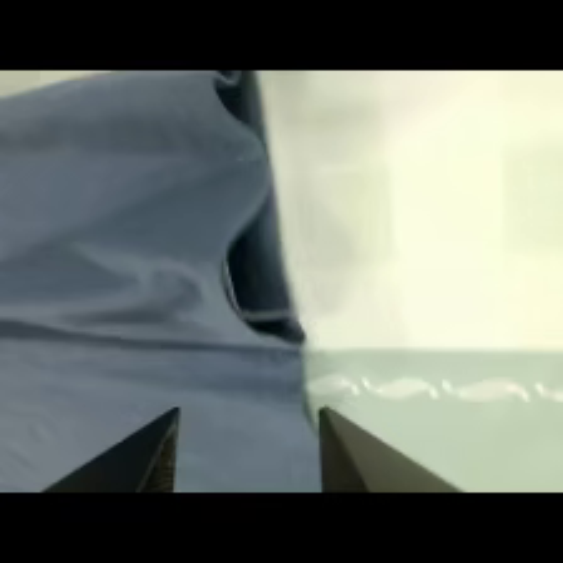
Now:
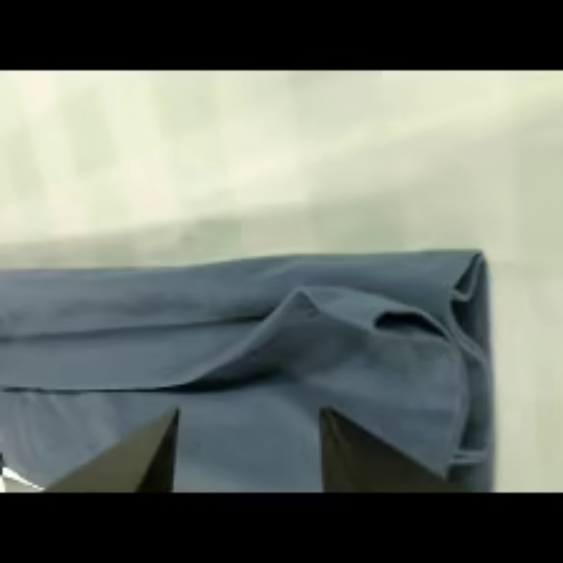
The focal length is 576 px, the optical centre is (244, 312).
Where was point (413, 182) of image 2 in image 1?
out of view
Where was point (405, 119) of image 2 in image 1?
out of view
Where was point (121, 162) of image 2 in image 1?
out of view
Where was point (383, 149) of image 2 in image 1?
out of view
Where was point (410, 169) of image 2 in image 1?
out of view
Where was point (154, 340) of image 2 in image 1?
out of view
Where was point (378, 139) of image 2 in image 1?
out of view
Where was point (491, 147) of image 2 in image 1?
out of view
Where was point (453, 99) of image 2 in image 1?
out of view
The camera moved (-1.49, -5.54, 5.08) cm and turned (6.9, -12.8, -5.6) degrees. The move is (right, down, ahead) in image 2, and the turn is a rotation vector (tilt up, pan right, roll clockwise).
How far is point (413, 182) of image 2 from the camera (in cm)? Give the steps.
In image 1: out of view, so can't triangulate
Depth ≈ 19.5 cm
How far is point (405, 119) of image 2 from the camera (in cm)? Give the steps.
In image 1: out of view, so can't triangulate
Depth ≈ 18.9 cm
